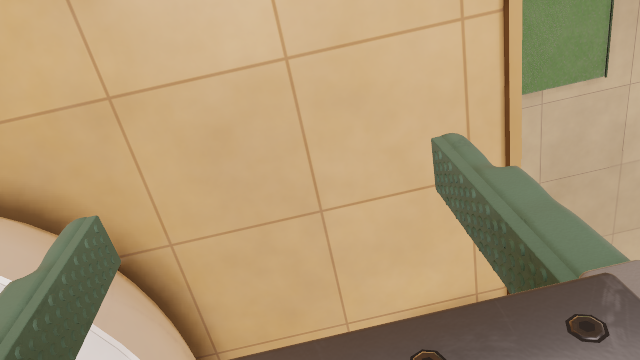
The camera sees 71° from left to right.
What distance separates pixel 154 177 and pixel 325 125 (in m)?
0.21

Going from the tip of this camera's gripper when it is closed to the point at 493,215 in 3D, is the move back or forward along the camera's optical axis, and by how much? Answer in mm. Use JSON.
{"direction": "back", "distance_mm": 44}

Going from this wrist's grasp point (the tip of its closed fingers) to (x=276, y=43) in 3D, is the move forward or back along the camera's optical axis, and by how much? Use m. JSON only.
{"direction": "forward", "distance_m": 0.337}

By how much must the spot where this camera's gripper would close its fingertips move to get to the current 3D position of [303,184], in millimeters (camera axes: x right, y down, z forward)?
(-5, -1, 414)

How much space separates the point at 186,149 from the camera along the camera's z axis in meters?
0.53

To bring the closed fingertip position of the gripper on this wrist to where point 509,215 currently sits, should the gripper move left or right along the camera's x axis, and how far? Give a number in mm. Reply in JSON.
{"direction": "right", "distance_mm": 59}

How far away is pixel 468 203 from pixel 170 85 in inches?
17.31

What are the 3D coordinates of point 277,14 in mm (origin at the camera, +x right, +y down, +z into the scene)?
(-45, -175, 476)

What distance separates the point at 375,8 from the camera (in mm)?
484

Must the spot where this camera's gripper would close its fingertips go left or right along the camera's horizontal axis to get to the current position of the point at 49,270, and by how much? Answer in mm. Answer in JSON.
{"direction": "left", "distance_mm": 57}

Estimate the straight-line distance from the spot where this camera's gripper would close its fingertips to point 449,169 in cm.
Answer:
5.9

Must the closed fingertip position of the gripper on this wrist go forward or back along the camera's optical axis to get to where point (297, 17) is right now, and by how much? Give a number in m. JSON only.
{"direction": "forward", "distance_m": 0.328}

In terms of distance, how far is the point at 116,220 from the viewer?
0.56m

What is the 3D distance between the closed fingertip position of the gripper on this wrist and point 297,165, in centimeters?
40.3

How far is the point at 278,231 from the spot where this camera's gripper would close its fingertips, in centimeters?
44.6

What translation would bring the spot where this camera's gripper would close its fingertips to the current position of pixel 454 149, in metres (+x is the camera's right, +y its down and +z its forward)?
(0.057, -0.016, -0.016)

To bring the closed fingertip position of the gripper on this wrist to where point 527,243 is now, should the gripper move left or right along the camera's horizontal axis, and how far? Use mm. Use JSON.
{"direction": "right", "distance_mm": 59}

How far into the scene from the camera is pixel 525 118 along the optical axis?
1.50 m

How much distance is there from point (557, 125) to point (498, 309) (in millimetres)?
1663

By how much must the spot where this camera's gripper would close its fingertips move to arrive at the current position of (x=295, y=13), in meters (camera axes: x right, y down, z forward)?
(-0.010, -0.184, 0.326)
